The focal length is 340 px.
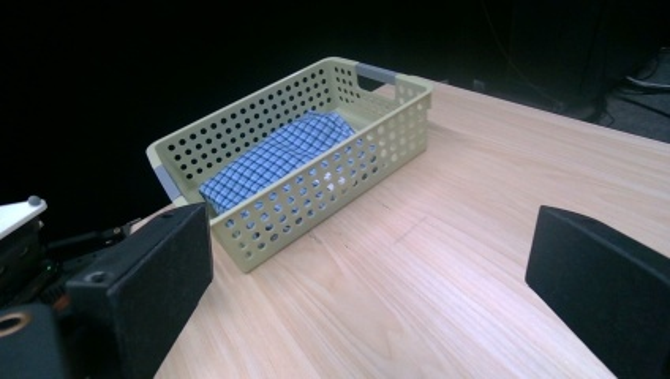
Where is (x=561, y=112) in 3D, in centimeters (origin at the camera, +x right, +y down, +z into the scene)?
(97.3, -32.7, 146.0)

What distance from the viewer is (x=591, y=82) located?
137.2 centimetres

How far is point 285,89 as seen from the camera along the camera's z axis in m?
0.498

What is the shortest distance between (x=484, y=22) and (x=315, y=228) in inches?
55.06

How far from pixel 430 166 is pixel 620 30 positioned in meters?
1.456

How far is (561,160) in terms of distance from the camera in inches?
14.68

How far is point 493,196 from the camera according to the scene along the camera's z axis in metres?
0.354

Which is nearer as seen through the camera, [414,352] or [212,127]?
[414,352]

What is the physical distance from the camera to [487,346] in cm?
24.8

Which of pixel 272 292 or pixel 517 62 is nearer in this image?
pixel 272 292

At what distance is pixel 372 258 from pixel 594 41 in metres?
1.438

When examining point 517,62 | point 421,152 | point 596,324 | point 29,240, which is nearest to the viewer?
point 596,324

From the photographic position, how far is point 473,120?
0.466m

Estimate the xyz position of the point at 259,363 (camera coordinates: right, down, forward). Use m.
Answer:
(-0.060, 0.140, 0.274)

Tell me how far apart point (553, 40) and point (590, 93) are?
292 mm

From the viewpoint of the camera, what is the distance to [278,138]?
0.445 meters

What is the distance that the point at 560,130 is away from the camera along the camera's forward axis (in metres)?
0.411
